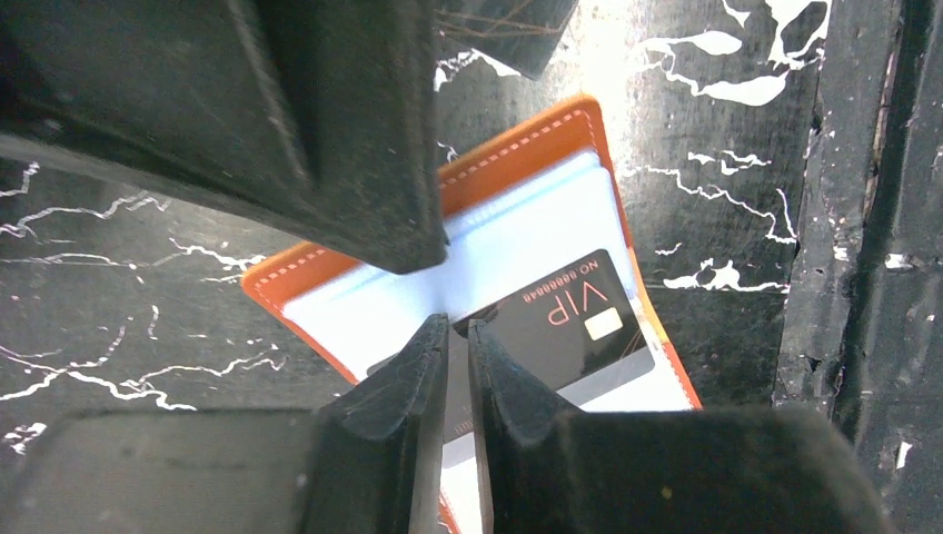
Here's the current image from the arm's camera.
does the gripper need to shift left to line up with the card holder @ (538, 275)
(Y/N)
N.
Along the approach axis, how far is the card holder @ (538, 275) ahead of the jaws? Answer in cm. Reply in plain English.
In the gripper's forward direction, the gap from the tips to the card holder @ (538, 275) measures 0.9 cm.
